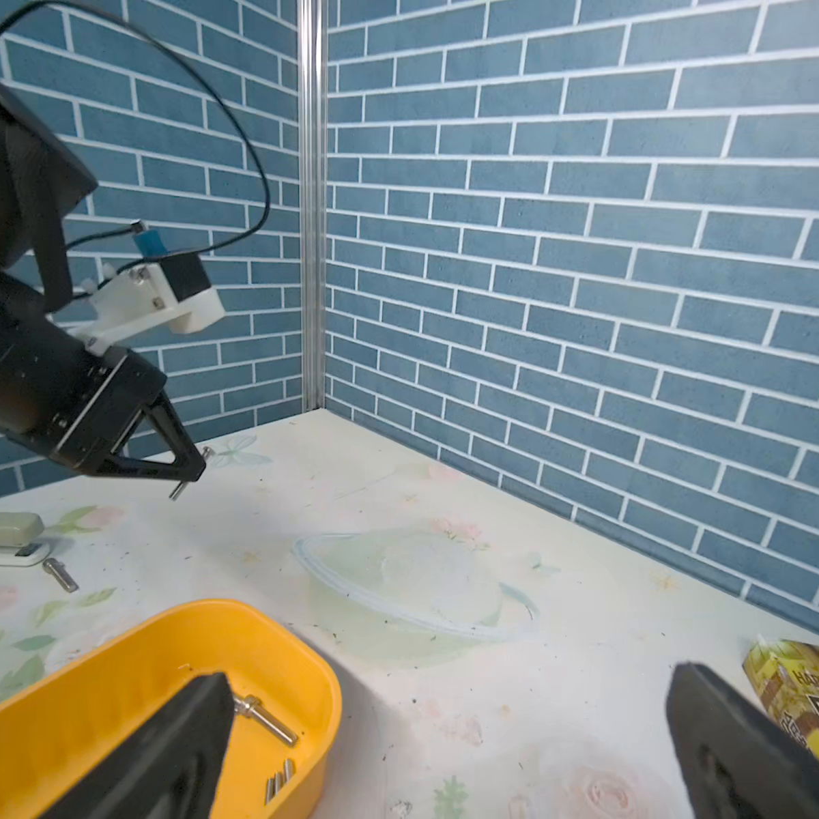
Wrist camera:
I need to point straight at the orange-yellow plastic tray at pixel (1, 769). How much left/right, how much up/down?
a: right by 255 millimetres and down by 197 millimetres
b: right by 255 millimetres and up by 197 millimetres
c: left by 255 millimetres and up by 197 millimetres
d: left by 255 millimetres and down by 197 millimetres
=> d
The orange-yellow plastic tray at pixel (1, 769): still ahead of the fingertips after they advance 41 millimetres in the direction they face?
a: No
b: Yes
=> b
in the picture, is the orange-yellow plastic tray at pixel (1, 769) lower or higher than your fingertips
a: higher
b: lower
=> b
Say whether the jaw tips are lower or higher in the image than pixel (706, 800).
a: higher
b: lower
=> a
